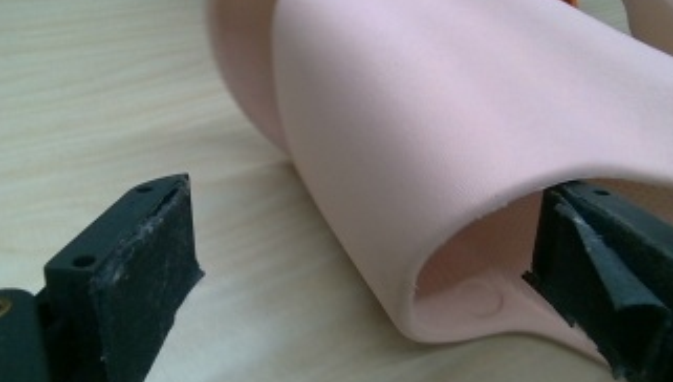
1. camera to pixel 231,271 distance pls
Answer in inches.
6.6 inches.
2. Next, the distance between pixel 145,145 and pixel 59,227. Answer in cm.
5.7 centimeters.
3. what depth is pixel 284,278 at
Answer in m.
0.170 meters.
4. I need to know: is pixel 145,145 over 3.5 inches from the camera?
Yes.
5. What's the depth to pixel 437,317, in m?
0.156 meters.
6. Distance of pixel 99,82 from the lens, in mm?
252 millimeters.
